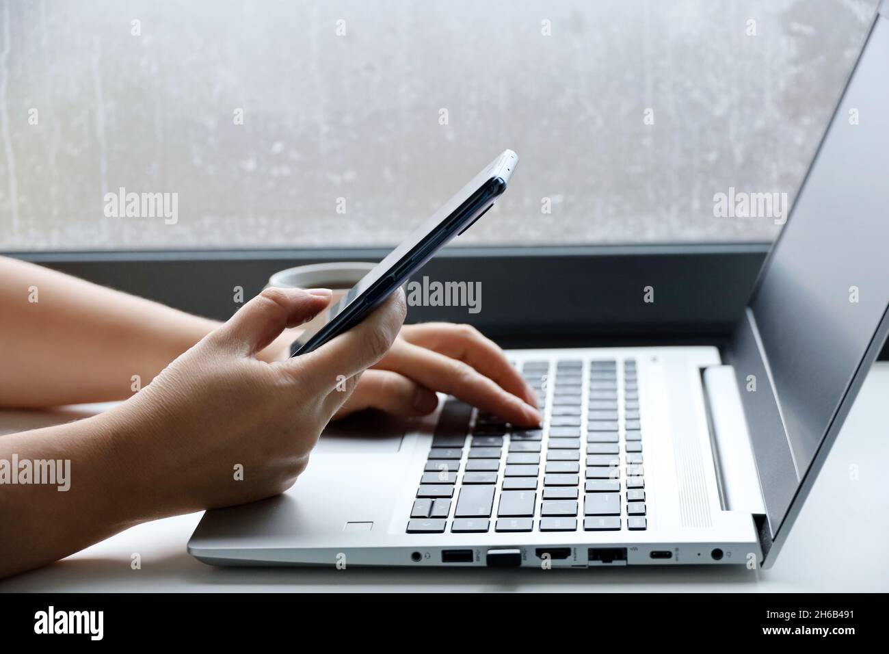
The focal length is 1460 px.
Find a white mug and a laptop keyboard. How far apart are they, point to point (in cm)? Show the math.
White mug: pixel (322, 280), depth ≈ 87.1 cm
Laptop keyboard: pixel (541, 458), depth ≈ 74.8 cm
Gap in the image plane ≈ 15.5 cm
Depth gap = 87.1 − 74.8 = 12.3 cm
Total distance = √(gap in the image plane² + depth gap²) = √(15.5² + 12.3²) = 19.8 cm
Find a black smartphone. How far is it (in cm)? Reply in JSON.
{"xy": [415, 251], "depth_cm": 65.3}
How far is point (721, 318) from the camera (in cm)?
99.2
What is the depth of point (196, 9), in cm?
99.0
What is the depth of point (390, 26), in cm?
99.2
